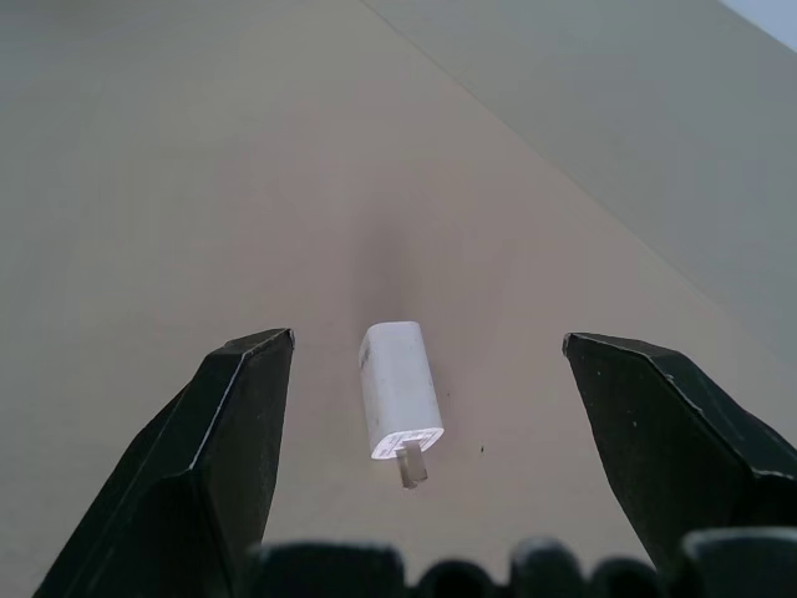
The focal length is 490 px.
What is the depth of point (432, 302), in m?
0.24
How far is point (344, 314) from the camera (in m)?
0.23
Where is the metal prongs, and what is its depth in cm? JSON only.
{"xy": [411, 464], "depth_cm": 19.5}
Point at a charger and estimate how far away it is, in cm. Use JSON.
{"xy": [401, 390], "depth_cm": 18.9}
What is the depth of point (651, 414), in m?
0.07
